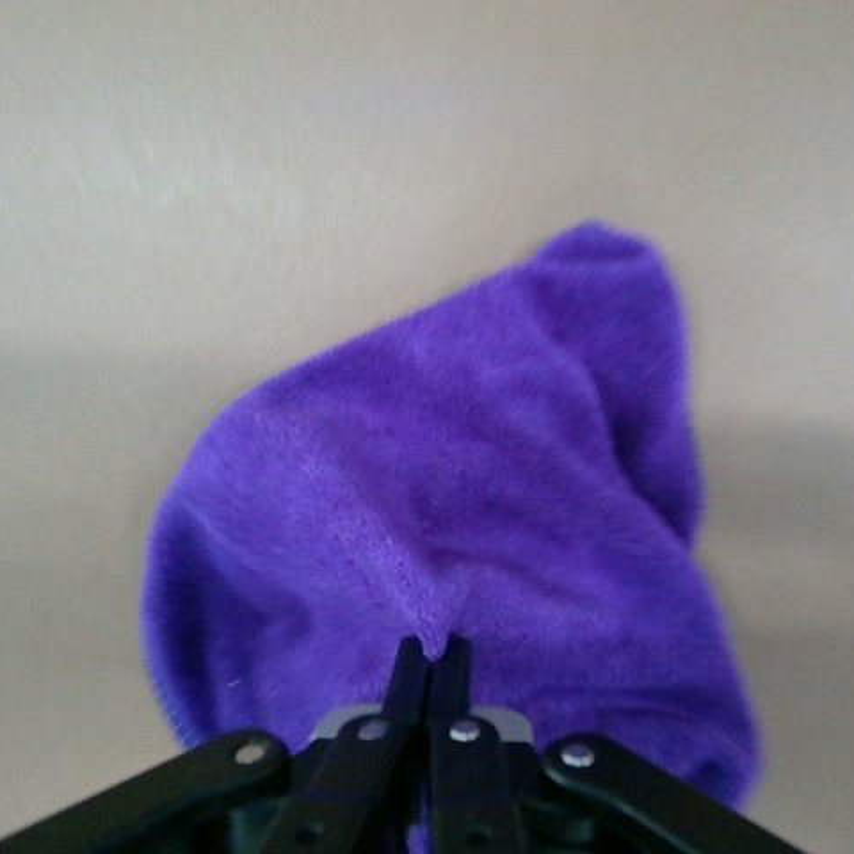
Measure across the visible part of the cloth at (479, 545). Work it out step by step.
True size: about 15.9 cm
Opposite edges: (143, 605), (701, 507)
Size in pixels = sqrt((701 - 143)^2 + (605 - 507)^2) = 567 px
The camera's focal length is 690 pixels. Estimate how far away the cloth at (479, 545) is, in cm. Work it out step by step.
Depth = focal length * true size / size in pixels = 690 * 15.9 / 567 = 19.3 cm
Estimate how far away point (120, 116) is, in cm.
19.4
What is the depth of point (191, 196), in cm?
19.7
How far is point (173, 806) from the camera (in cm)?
9.7
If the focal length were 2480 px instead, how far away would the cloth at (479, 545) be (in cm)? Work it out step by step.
Depth = focal length * true size / size in pixels = 2480 * 15.9 / 567 = 69.5 cm
